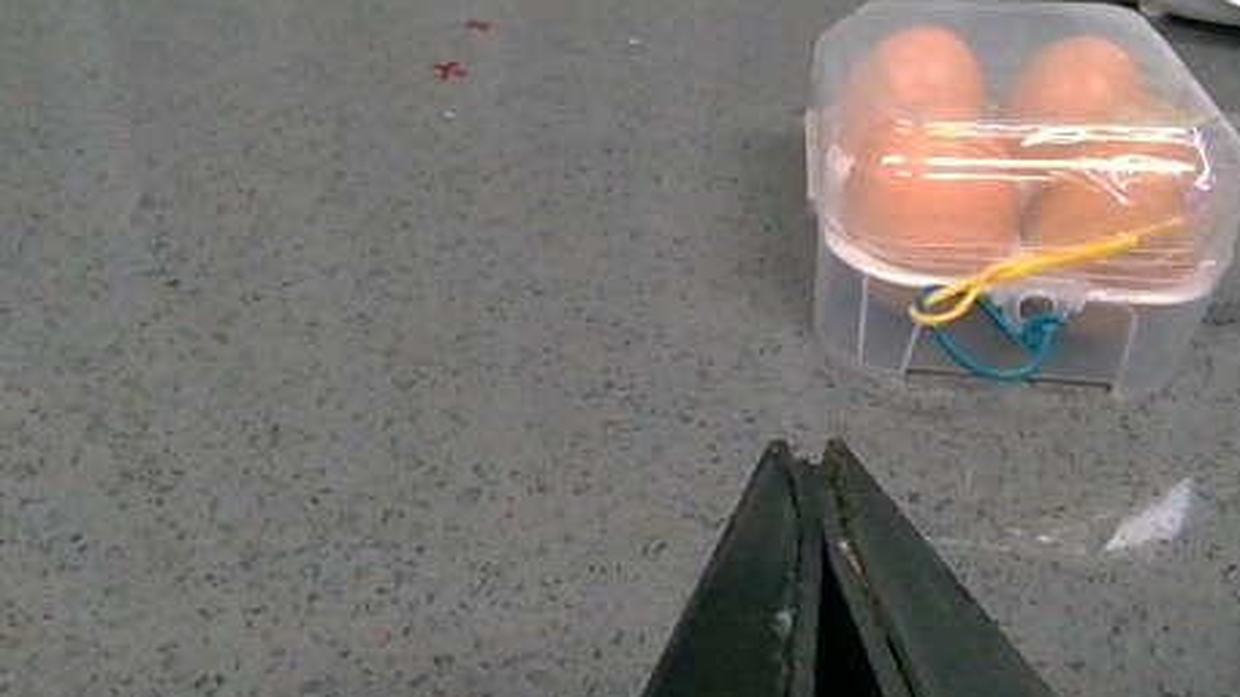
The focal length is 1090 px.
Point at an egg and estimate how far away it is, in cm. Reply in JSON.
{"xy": [932, 196], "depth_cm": 24.8}
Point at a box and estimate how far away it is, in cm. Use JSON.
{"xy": [1029, 180], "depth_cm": 24.7}
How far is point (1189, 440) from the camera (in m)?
0.257
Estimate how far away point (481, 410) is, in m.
0.254
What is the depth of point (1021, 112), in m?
0.288
